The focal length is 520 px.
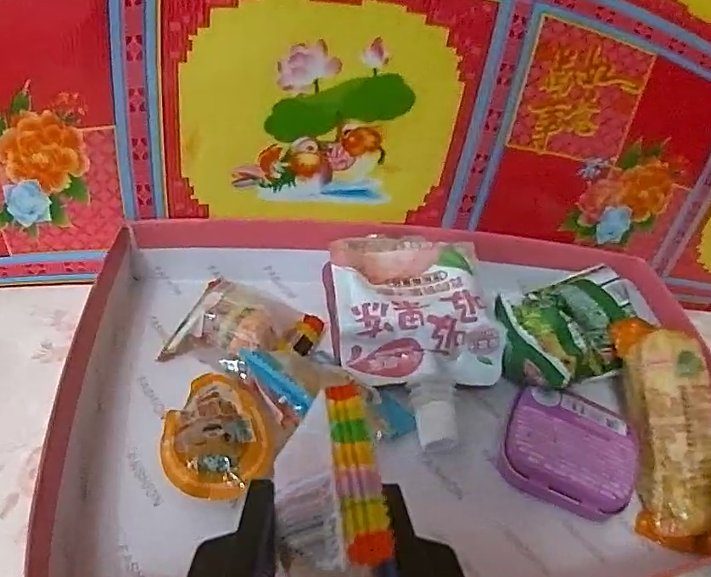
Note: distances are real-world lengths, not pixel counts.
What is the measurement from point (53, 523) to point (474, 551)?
5.38 inches

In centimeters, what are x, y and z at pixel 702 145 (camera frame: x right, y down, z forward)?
(18.9, -8.5, 23.0)

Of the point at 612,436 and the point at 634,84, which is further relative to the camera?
the point at 634,84

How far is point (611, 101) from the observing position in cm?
21.3

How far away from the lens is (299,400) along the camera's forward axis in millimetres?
156

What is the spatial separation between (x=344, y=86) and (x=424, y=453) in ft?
0.477

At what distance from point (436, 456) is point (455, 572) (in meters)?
0.106

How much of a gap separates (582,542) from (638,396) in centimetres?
6.8

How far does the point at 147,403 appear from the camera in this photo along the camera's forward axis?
0.180 m

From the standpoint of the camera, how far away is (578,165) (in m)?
0.235

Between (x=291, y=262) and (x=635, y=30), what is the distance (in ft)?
0.644

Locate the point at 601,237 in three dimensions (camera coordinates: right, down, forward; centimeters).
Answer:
(13.7, -3.2, 26.7)

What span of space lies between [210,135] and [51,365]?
116 mm

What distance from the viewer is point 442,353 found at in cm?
20.0

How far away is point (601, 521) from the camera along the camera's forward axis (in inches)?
6.78

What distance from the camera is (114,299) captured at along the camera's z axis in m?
0.200

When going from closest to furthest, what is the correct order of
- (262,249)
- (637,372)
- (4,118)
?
(4,118) → (637,372) → (262,249)

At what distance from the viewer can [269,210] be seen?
0.230 metres

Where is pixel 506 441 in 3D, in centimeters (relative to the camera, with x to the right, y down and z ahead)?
(5.7, 5.5, 18.0)

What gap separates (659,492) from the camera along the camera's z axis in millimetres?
171

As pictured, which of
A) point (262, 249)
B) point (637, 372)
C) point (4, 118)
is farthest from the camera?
point (262, 249)

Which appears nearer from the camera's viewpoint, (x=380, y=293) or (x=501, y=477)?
(x=501, y=477)

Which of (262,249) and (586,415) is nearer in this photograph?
(586,415)
